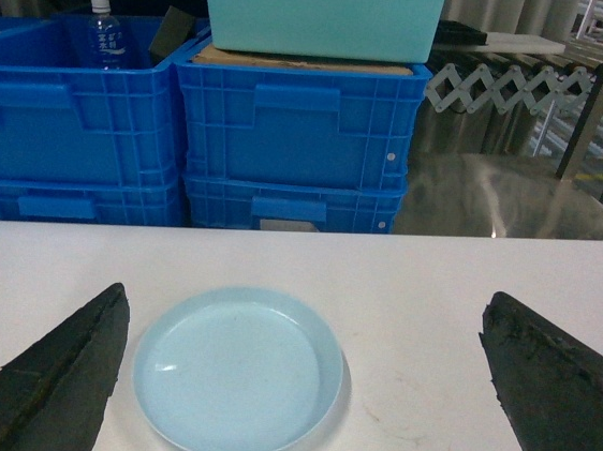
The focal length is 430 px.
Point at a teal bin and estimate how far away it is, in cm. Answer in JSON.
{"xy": [324, 11], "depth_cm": 54.7}
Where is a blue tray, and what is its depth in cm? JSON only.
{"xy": [239, 380], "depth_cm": 37.5}
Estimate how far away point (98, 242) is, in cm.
55.0
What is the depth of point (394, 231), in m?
0.971
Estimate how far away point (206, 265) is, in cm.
51.6
